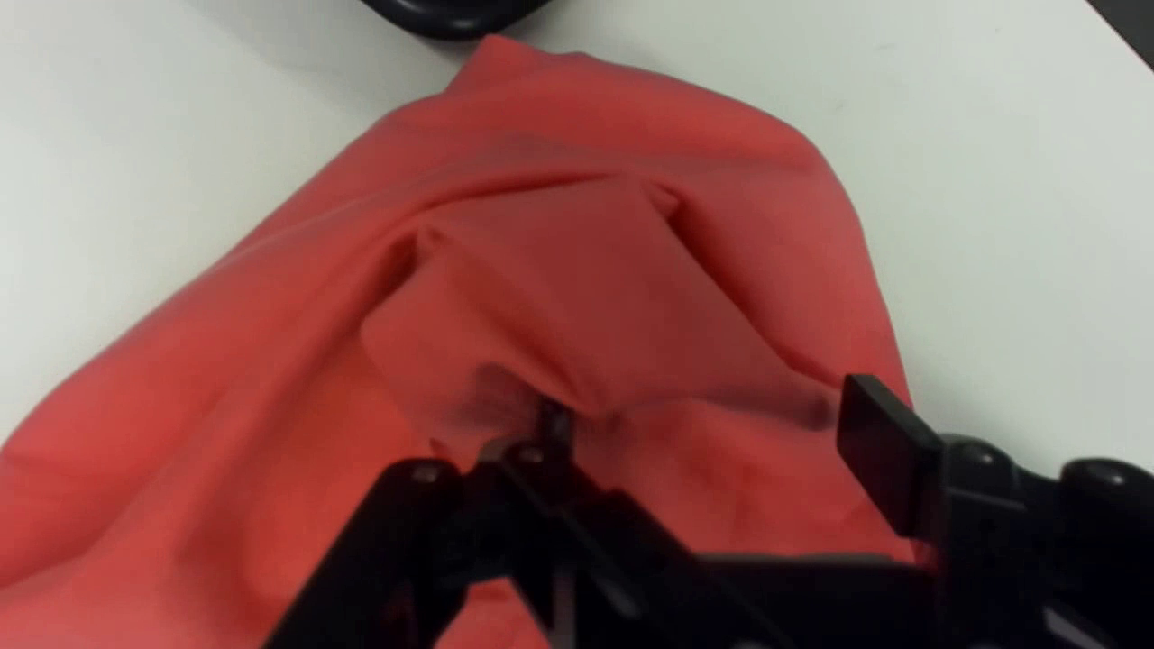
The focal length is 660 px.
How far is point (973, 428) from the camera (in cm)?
30.7
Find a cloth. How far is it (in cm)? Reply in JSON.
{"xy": [574, 240], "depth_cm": 14.5}
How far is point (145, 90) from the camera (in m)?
0.212
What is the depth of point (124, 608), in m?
0.146
